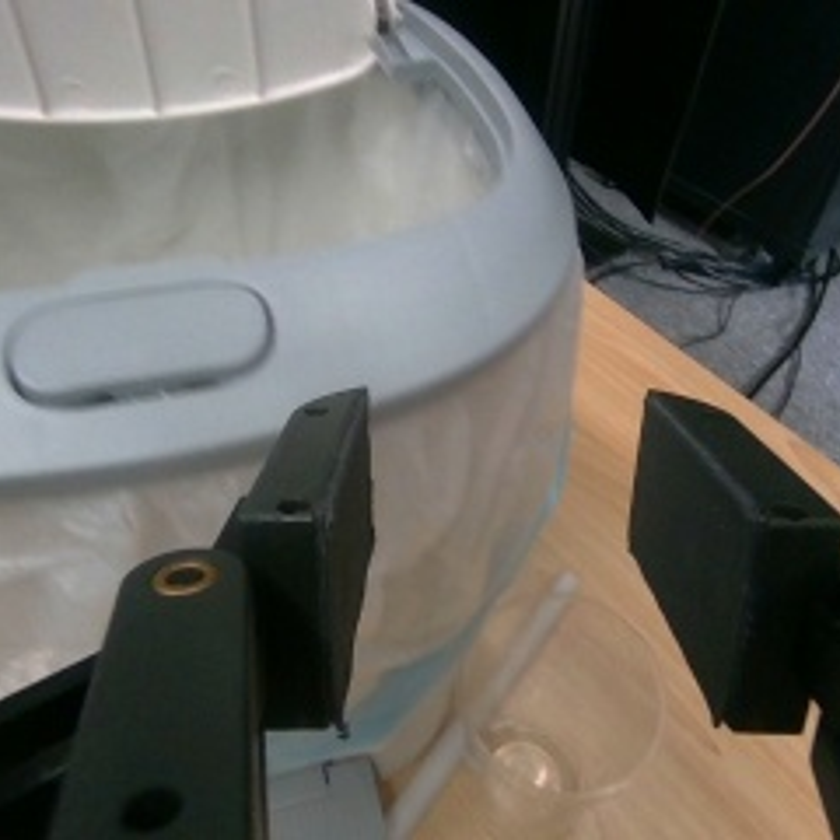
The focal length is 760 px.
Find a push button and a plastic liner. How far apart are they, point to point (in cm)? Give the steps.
Push button: pixel (141, 337), depth ≈ 12.2 cm
Plastic liner: pixel (127, 544), depth ≈ 12.5 cm
Difference across the image ≈ 3.4 cm
Depth difference = 12.5 − 12.2 = 0.3 cm
Straight-line distance = √(difference across the image² + depth difference²) = √(3.4² + 0.3²) = 3.4 cm
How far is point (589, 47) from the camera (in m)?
1.364
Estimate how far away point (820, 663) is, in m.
0.073
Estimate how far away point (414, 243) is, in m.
0.143
